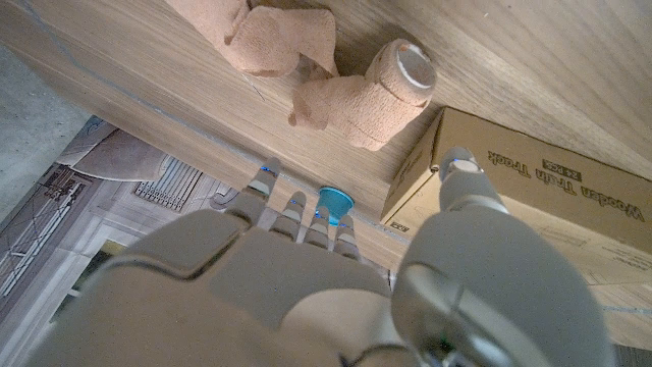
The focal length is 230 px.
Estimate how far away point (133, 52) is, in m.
0.324
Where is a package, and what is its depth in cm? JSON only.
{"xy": [581, 200], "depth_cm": 18.0}
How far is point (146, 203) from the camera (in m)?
0.643
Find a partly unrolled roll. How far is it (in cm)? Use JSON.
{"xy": [370, 103], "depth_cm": 17.0}
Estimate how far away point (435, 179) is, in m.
0.184
